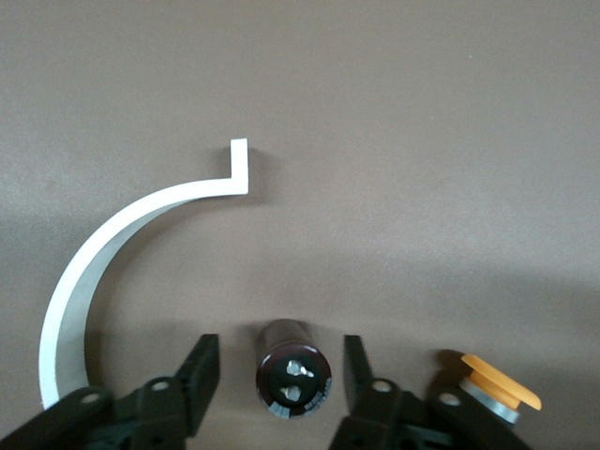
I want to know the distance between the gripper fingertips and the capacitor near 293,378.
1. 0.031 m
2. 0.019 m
1

